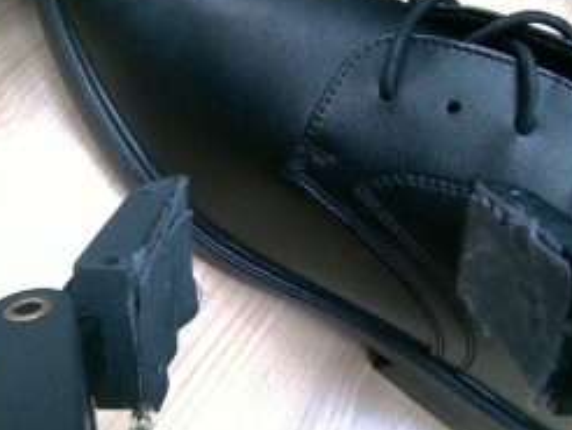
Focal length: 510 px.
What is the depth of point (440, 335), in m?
0.15
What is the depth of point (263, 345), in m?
0.18
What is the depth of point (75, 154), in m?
0.18
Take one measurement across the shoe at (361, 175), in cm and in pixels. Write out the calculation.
True span ~ 10.2 cm
Edges: (280, 286), (481, 13)
Apparent span = sqrt((481 - 280)**2 + (286 - 13)**2) = 339 px
